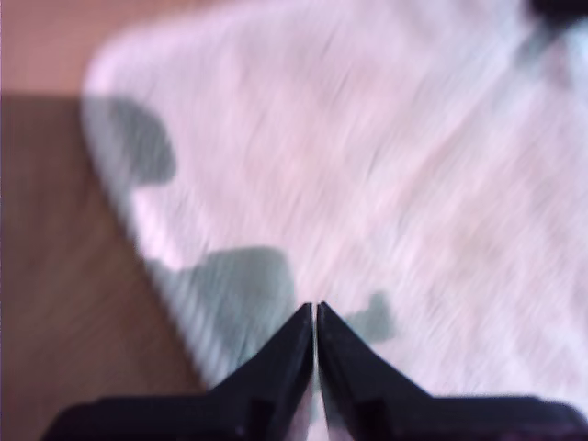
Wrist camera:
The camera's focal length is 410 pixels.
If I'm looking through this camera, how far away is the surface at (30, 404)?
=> approximately 12.4 cm
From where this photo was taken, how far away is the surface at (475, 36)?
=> approximately 23.0 cm
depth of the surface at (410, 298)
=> approximately 18.4 cm
